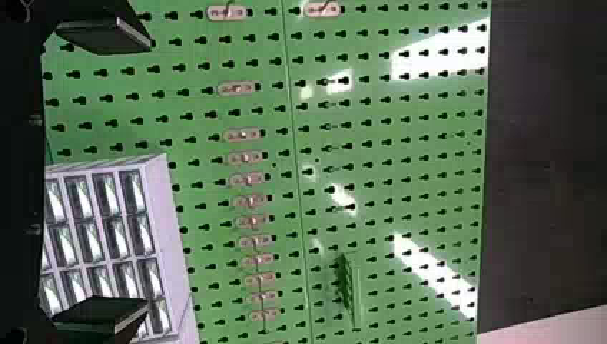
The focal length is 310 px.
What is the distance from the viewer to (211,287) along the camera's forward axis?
74.4cm

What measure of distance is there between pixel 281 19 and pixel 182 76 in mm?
236

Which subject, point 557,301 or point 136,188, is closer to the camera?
point 136,188

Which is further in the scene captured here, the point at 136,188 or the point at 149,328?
the point at 149,328

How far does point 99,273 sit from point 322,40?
0.616m

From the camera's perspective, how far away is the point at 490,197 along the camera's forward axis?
0.898m

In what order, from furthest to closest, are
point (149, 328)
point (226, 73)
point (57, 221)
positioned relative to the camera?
point (226, 73), point (149, 328), point (57, 221)

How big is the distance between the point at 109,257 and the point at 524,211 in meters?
1.087

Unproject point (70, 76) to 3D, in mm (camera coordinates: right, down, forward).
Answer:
(-452, -191, 600)

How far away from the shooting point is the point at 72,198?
49.8 centimetres

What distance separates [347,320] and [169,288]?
0.475 metres

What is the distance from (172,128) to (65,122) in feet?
0.660

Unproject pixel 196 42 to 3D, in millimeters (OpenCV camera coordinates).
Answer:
(-217, -274, 641)

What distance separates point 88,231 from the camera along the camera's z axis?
510 millimetres

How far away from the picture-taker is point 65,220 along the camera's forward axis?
1.640 feet

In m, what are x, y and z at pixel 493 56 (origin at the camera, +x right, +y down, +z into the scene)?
(0.505, -0.309, 0.806)

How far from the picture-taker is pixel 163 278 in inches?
21.55

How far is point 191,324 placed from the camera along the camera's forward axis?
2.248ft

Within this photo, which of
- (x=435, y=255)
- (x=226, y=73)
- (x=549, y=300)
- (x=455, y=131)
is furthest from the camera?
(x=549, y=300)

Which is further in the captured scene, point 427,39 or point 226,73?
point 427,39

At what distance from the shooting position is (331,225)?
0.752m

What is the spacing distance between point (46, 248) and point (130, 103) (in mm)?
298

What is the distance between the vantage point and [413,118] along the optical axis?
73.5cm
